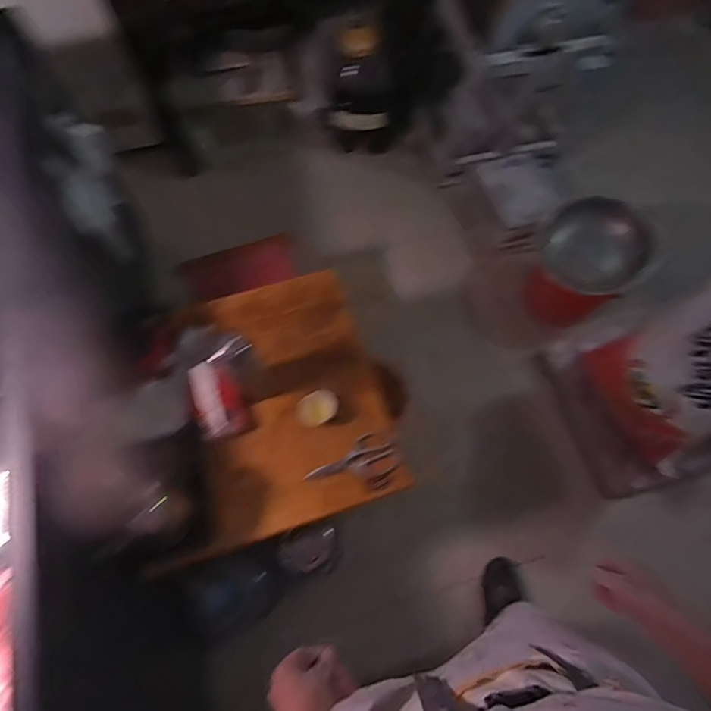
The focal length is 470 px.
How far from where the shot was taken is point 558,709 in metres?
0.36

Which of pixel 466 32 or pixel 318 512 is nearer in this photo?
pixel 318 512

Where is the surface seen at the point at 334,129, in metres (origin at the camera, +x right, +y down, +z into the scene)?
(-0.086, -0.931, 1.923)

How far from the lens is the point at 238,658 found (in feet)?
3.90

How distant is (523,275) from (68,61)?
1801 mm

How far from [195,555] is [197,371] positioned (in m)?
0.38

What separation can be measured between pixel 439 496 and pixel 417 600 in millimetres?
307

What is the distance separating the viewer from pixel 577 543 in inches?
58.99

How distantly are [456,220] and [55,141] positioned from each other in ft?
4.84

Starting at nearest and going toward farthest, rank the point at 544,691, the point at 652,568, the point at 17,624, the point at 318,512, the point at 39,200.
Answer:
the point at 544,691 < the point at 17,624 < the point at 318,512 < the point at 39,200 < the point at 652,568

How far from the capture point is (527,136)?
2324 millimetres

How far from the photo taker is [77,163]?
1241mm

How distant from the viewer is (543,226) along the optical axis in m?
1.73

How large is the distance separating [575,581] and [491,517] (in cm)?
30.7

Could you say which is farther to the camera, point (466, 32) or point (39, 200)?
point (466, 32)

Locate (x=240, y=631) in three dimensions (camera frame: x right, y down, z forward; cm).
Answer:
(-29.8, 71.5, 121.3)

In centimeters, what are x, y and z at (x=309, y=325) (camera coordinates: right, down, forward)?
(-13.0, -8.5, 132.1)

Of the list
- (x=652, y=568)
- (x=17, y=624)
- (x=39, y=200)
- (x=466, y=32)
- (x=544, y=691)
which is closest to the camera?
(x=544, y=691)

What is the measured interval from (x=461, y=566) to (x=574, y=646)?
30.33 inches

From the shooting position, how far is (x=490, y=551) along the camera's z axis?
57.48 inches

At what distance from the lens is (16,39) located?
109.6 centimetres

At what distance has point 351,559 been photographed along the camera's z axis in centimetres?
138.7

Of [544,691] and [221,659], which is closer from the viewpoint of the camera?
[544,691]
